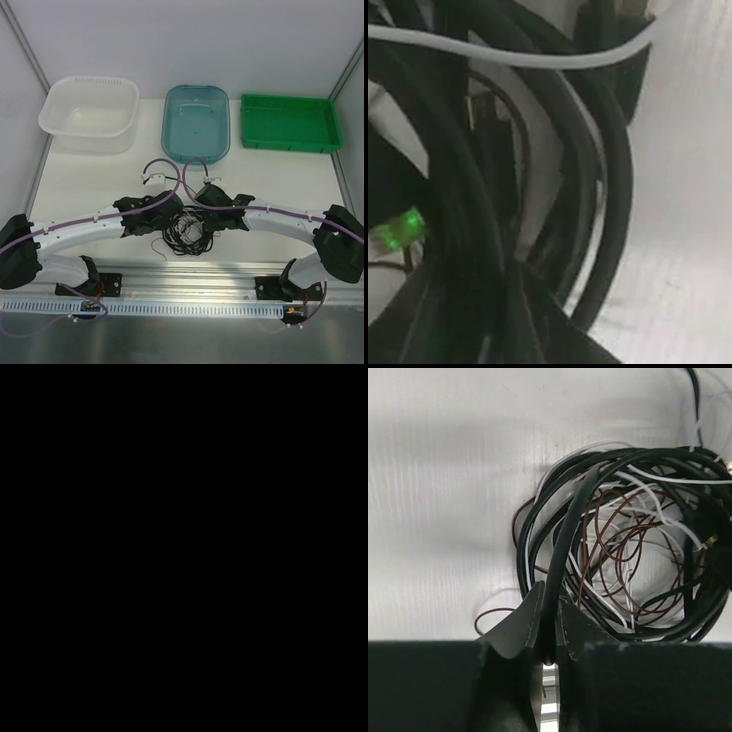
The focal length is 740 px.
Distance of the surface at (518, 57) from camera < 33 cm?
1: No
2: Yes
2: Yes
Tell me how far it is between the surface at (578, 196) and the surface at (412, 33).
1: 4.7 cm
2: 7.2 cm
1: 4.7 cm
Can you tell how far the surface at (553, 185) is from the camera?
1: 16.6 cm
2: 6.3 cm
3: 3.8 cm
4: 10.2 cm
1: 16.6 cm
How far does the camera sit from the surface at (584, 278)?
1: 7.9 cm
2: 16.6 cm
2: 16.6 cm
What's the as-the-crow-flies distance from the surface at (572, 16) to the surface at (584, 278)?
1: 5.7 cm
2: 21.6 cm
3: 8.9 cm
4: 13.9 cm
1: 5.7 cm
